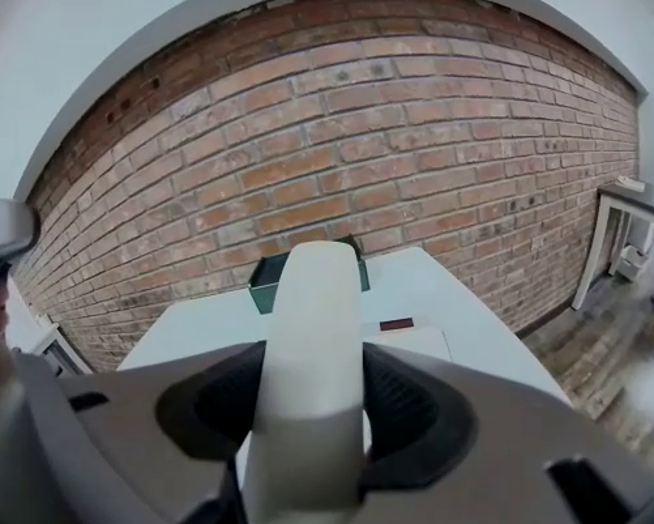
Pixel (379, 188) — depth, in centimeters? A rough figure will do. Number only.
46
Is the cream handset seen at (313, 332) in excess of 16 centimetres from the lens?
no
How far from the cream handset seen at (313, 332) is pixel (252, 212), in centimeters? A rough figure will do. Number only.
44
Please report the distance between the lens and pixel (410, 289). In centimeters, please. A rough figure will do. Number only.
38
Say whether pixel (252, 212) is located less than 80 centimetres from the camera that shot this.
yes
